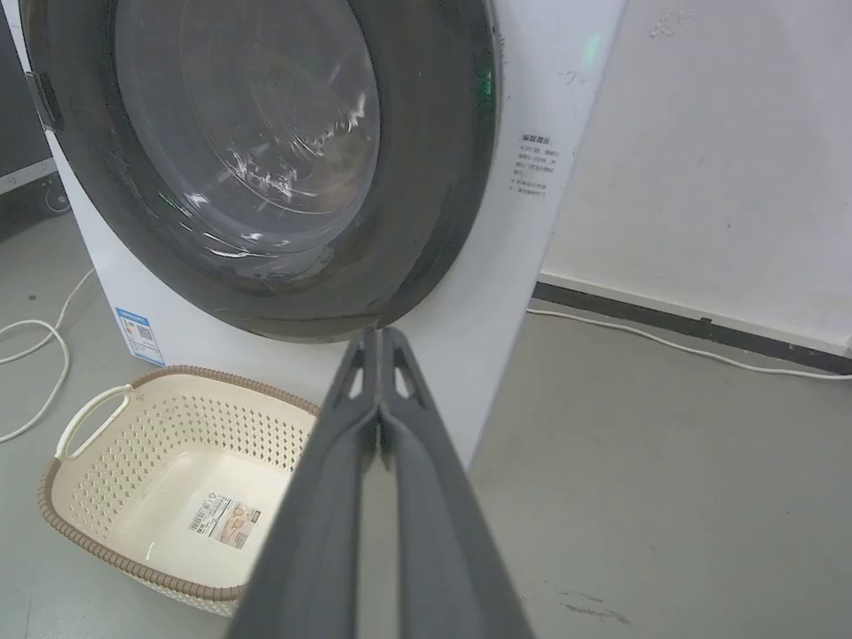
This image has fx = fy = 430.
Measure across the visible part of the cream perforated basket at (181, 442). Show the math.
Actual size ≈ 25.5 cm
Opposite edges: (126, 573), (212, 371)
Size in the image = sqrt((212 - 126)^2 + (573 - 371)^2) = 220 px
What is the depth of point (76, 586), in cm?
51.6
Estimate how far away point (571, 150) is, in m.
0.323
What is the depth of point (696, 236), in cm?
80.3
